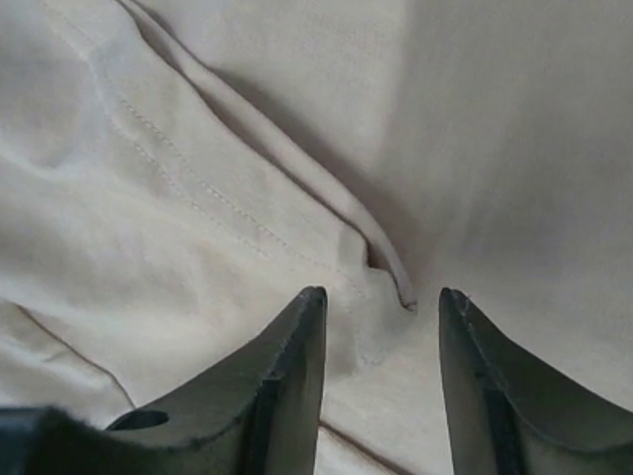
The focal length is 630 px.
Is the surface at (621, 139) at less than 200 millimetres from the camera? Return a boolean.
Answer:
true
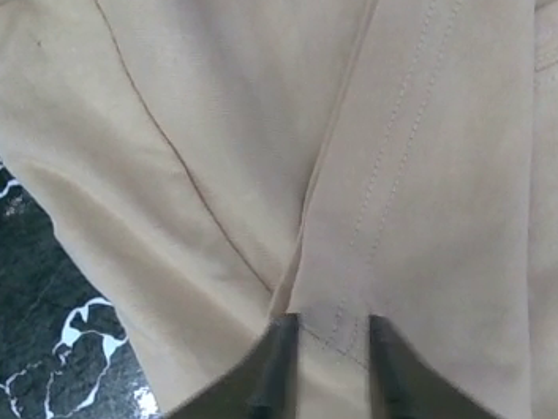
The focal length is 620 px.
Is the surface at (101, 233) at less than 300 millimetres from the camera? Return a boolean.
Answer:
true
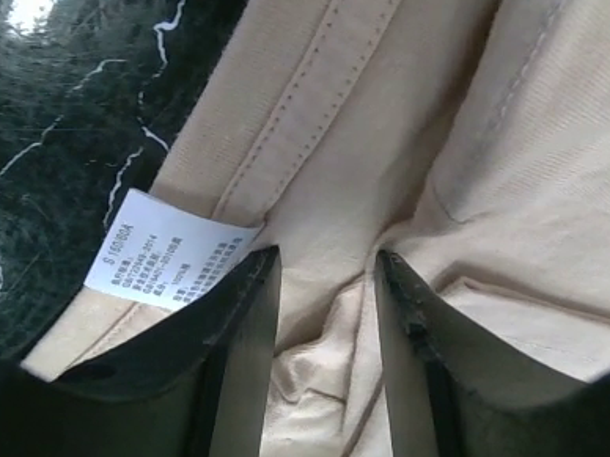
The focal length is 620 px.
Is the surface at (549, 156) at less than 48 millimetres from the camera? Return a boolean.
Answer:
false
